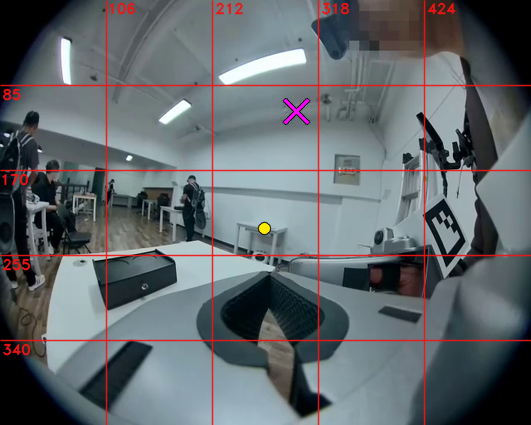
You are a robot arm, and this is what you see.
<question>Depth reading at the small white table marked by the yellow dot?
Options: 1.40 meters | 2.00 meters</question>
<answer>2.00 meters</answer>
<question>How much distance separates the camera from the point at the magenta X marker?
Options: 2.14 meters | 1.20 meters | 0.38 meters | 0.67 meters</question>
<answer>2.14 meters</answer>
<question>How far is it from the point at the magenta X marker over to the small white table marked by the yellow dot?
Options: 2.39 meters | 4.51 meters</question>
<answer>2.39 meters</answer>
